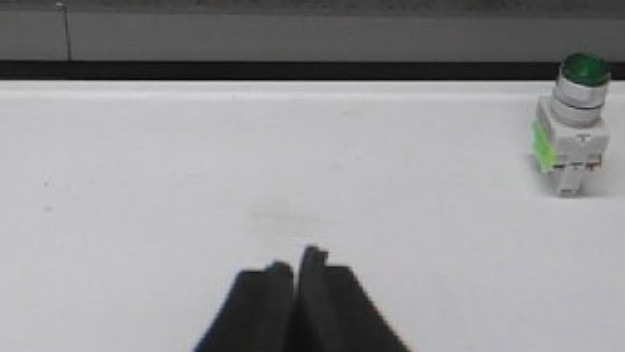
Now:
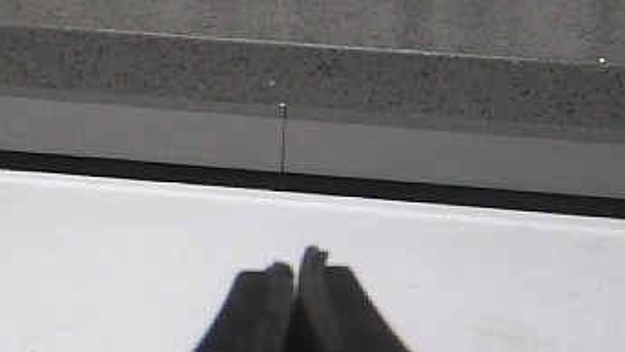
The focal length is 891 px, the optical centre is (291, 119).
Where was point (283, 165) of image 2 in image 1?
[69, 55]
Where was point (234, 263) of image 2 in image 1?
[27, 169]
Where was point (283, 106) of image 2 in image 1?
[60, 5]
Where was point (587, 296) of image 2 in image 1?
[346, 166]
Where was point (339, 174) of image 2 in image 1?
[124, 60]
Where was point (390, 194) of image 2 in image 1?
[175, 74]
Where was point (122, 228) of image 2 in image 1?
out of view
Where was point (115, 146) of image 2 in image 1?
out of view
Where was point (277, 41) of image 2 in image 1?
out of view
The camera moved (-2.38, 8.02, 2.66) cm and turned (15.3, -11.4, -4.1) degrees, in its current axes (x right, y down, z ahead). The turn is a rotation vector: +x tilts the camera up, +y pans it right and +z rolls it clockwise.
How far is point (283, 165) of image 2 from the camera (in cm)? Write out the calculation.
In image 1: (69, 55)
Lens distortion: small
Corrected for the turn = (69, 55) rotated by (-15.3, 11.4, 4.1) degrees = (246, 285)
Shift in y = 285 - 165 = 120 px
Pixels from centre = 285 - 119 = 166 px
Depth = (focal length * move down - pixels from centre * move ahead) / shift = (891 * 8.02 - 166 * 2.66) / 120 = (7145.82 - 441.56) / 120 = 6704.26 / 120 = 55.9 cm
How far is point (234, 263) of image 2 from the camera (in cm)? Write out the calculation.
In image 1: (27, 169)
Lens distortion: small
Corrected for the turn = (27, 169) rotated by (-15.3, 11.4, 4.1) degrees = (193, 398)
Shift in y = 398 - 263 = 135 px
Pixels from centre = 398 - 119 = 279 px
Depth = (focal length * move down - pixels from centre * move ahead) / shift = (891 * 8.02 - 279 * 2.66) / 135 = (7145.82 - 742.14) / 135 = 6403.68 / 135 = 47.4 cm
